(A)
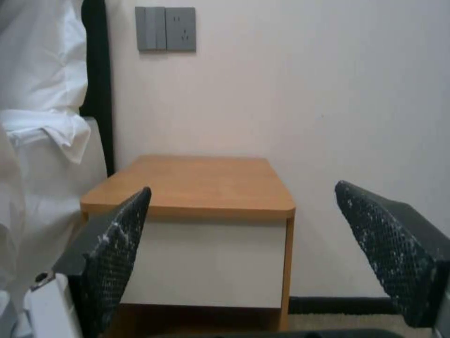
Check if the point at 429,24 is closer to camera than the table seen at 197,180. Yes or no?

No.

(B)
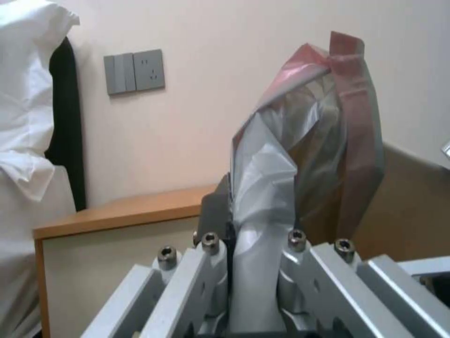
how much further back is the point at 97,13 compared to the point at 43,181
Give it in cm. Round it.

20 cm.

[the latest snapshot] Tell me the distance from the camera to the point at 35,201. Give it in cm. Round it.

45 cm.

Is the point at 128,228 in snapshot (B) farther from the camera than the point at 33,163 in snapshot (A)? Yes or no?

No.

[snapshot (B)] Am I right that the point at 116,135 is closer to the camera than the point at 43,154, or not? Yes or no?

No.

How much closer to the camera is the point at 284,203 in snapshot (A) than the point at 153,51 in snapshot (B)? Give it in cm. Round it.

29 cm.

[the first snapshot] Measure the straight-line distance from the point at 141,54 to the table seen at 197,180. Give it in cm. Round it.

36 cm.

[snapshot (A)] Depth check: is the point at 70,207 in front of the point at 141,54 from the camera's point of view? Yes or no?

Yes.

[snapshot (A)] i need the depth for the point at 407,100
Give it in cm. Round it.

64 cm.

